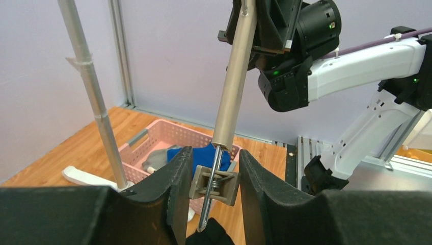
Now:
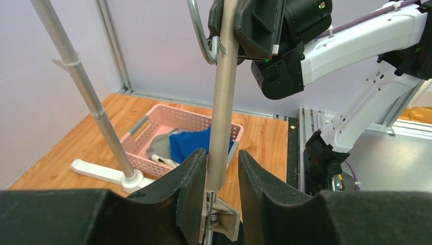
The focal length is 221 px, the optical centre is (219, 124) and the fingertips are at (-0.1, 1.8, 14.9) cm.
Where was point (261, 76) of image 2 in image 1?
[268, 86]
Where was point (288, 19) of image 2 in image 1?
[300, 33]
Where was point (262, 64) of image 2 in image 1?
[270, 75]
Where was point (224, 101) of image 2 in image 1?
[233, 94]
